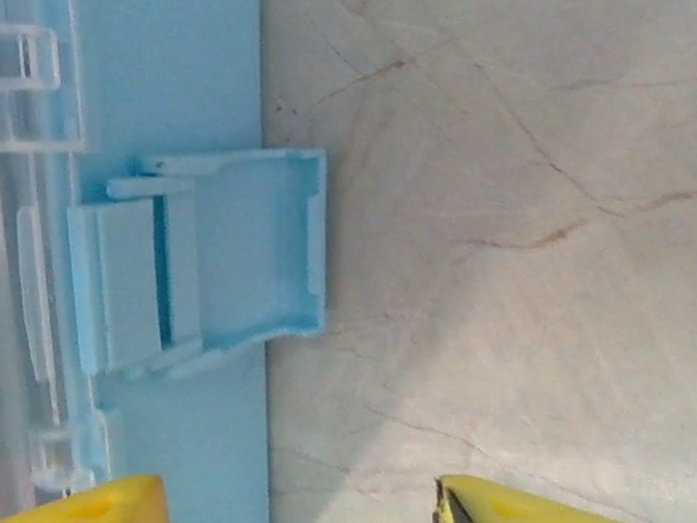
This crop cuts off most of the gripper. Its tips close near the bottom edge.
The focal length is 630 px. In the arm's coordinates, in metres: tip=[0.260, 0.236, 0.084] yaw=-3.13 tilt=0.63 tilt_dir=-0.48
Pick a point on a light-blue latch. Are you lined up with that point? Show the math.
Light-blue latch: pixel (206, 265)
Spot straight below the gripper: (462, 368)
Offset right in the image ≈ -0.047 m
Offset up in the image ≈ 0.028 m
Image right, in the arm's axes = (cos(yaw), sin(yaw)) = (cos(-3.13), sin(-3.13)) = (-1.000, -0.012)
Image up, in the arm's axes = (-sin(yaw), cos(yaw)) = (0.012, -1.000)
Move = offset right · image right + offset up · image up = -0.047 · (-1.000, -0.012) + 0.028 · (0.012, -1.000) = (0.047, -0.027) m
New position = tip + move = (0.260, 0.236) + (0.047, -0.027) = (0.307, 0.209) m
Distance to move = √(0.047² + (-0.027)²) = 0.054 m
Lined up (within 0.02 m)? 0.054 ≥ 0.02, so no
